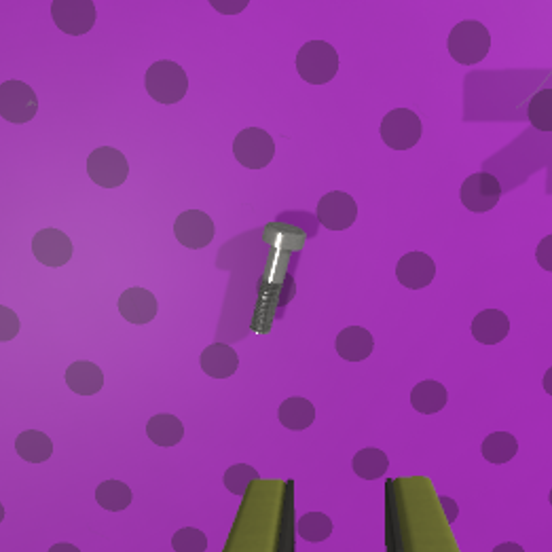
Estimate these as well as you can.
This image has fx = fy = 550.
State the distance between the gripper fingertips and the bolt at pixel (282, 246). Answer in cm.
Around 11.0 centimetres to the bolt at pixel (282, 246).
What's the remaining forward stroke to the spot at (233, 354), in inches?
About 4.8 inches along the axis.
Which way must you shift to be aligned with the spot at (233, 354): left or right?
For the spot at (233, 354), it's left.
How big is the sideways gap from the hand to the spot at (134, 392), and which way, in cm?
Roughly 8.1 centimetres left.
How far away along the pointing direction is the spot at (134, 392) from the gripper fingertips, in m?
Something like 0.123 metres.
